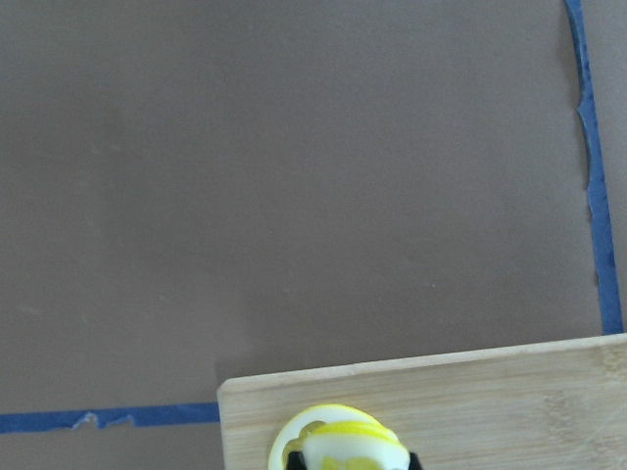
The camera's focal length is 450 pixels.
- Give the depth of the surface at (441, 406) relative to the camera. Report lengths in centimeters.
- The surface at (441, 406) sits about 21 centimeters away.
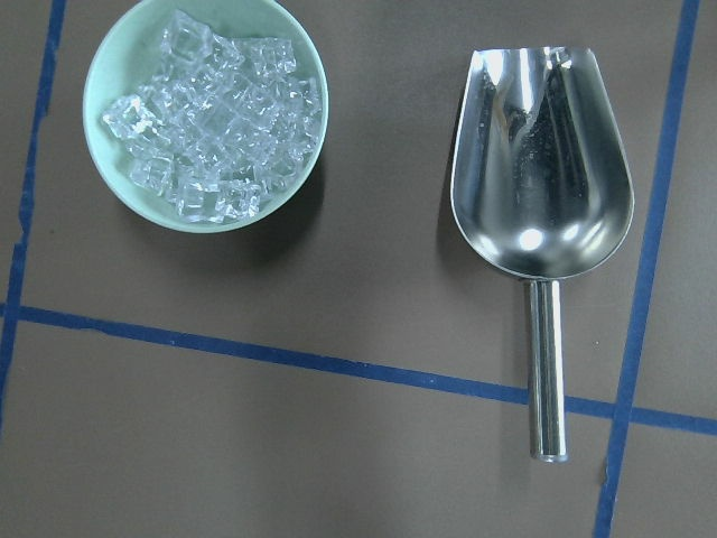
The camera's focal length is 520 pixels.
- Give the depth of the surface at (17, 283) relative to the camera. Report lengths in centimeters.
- The surface at (17, 283) sits about 35 centimeters away.
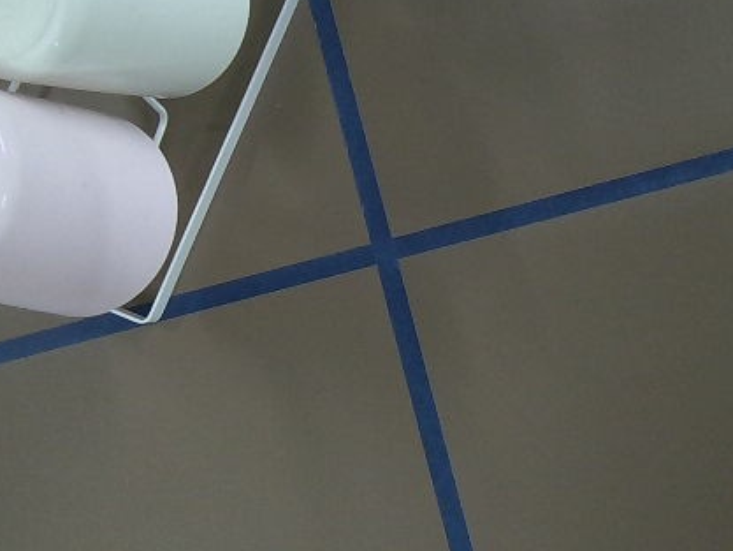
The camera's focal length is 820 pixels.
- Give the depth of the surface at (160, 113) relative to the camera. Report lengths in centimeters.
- The surface at (160, 113) sits about 38 centimeters away.
